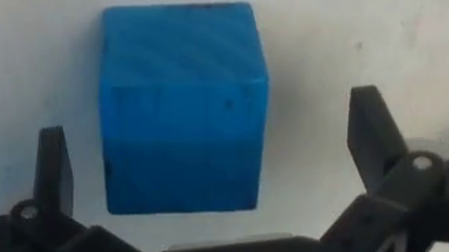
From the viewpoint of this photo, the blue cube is 235 mm away.
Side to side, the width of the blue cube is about 49 mm.
